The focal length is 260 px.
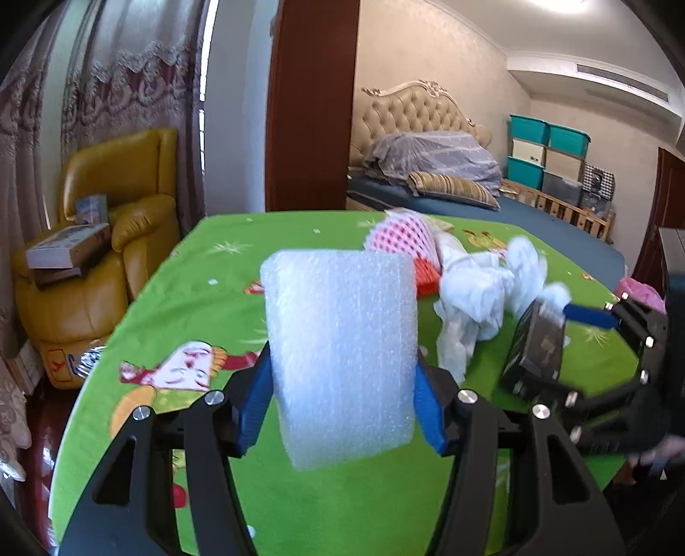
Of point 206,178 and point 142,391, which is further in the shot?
point 206,178

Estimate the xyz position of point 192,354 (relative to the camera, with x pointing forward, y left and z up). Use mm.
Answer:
(195, 130, -63)

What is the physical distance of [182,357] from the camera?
0.190m

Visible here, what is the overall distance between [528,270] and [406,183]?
5.074ft

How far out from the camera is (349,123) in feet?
2.495

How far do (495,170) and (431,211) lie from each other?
4.056ft

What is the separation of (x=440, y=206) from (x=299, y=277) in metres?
1.376

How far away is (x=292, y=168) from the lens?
0.758 metres

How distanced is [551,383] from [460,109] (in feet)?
10.256

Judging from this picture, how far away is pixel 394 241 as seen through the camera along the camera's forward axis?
277 mm

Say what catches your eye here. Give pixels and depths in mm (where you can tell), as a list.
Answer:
- bed (528, 218)
- crumpled paper (484, 295): 195 mm
- green tablecloth (206, 274): 309 mm
- white foam block (343, 355): 94 mm
- armchair (124, 205)
- mesh sleeves (403, 240)

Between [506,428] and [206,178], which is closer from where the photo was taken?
[506,428]

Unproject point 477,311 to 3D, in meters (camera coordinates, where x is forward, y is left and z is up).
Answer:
(0.193, -0.109, -0.025)

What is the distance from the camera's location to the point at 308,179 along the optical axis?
80.0cm

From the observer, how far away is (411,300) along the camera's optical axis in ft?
0.335

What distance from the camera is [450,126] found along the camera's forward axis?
217.0cm

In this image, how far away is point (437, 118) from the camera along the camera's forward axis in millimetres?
2066

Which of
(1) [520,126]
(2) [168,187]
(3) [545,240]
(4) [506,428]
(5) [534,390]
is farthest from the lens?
(1) [520,126]
